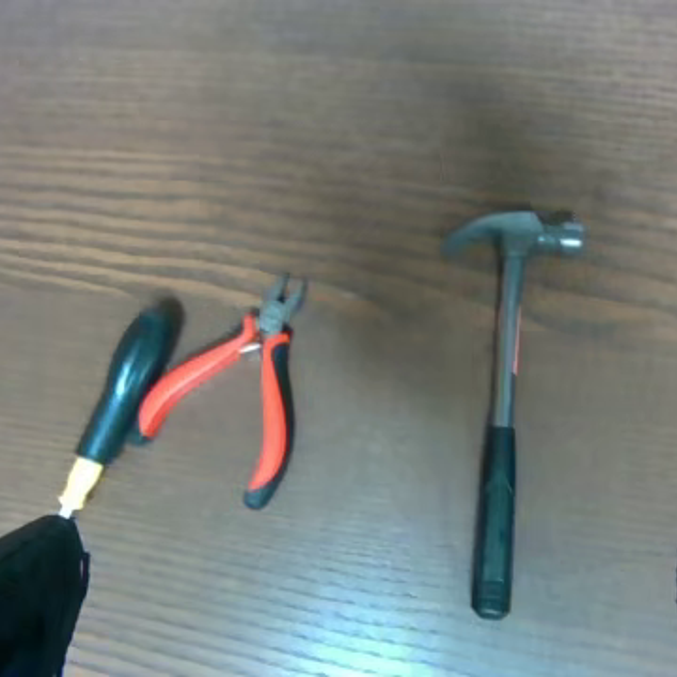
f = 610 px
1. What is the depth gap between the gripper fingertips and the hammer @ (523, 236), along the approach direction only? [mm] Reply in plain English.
Moving straight along its axis, the tool tip reaches the level of the hammer @ (523, 236) after 211mm.
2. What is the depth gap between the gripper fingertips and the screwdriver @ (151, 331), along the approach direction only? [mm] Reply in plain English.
Moving straight along its axis, the tool tip reaches the level of the screwdriver @ (151, 331) after 189mm.
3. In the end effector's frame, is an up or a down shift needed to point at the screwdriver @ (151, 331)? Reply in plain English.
For pointing at the screwdriver @ (151, 331), the required vertical shift in the gripper's frame is down.
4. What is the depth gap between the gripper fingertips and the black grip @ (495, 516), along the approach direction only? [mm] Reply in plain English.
Moving straight along its axis, the tool tip reaches the level of the black grip @ (495, 516) after 135mm.
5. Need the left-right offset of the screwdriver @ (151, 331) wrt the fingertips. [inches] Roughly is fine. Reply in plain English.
In the left-right direction, the screwdriver @ (151, 331) is displaced from the claw by 4in left.
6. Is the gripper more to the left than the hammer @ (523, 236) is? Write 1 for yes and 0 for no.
1
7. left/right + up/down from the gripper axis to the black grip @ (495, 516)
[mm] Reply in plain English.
To line the gripper up with the black grip @ (495, 516) in its own frame, it should move 49mm right and 115mm down.
